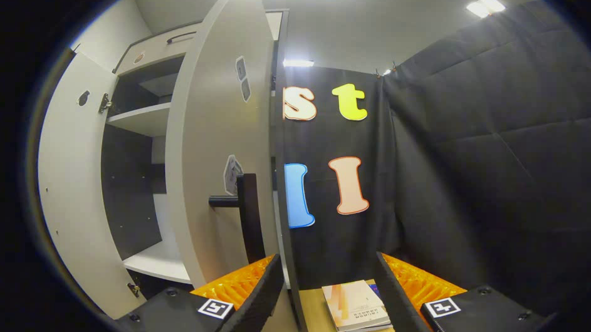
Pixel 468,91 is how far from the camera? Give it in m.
Approx. 0.529 m
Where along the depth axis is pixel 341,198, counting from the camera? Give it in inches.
Approx. 37.1 in
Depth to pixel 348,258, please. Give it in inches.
Approx. 35.9 in
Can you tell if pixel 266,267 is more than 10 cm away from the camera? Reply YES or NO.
YES
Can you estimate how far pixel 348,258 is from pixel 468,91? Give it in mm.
Approx. 1072 mm
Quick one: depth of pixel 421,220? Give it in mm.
Approx. 776 mm
